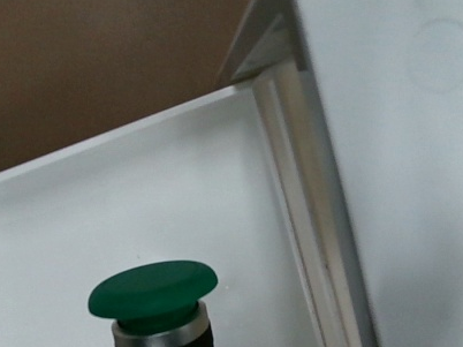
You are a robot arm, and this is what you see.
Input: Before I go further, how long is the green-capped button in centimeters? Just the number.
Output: 3.6
